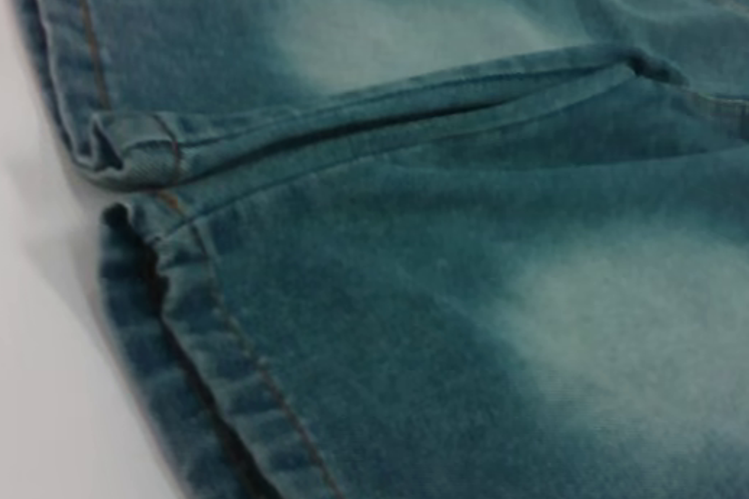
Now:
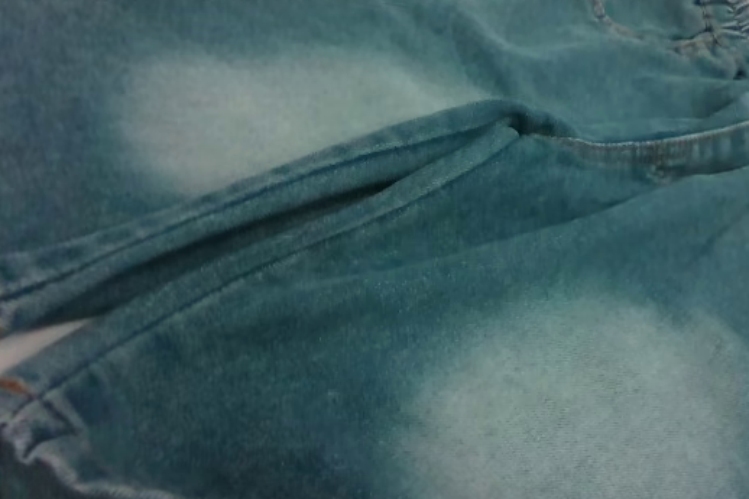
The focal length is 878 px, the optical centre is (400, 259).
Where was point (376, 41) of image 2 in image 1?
out of view
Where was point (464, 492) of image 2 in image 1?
[560, 367]
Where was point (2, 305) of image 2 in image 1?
[184, 150]
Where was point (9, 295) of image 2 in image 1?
[189, 143]
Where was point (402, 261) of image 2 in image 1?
[515, 171]
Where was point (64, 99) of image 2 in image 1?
[228, 8]
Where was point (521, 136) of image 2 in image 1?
[638, 76]
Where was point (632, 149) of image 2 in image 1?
[742, 107]
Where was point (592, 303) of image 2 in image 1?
[690, 234]
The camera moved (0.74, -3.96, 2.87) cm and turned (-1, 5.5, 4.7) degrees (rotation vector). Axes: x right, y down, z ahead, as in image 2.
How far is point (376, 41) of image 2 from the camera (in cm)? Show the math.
In image 1: out of view, so can't triangulate
Estimated depth: about 39.0 cm
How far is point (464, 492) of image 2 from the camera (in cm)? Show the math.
In image 1: (560, 367)
Lens distortion: small
With the camera's turn undone = (560, 367) rotated by (1, -5.5, -4.7) degrees = (482, 340)
Parallax in y = 340 - 492 = -152 px
Pixels from centre = 340 - 259 = 81 px
Depth = (focal length * move down - pixels from centre * move ahead) / parallax = (878 * (-3.96) - 81 * 2.87) / (-152) = (-3476.88 - 232.47) / (-152) = -3709.35 / (-152) = 24.4 cm
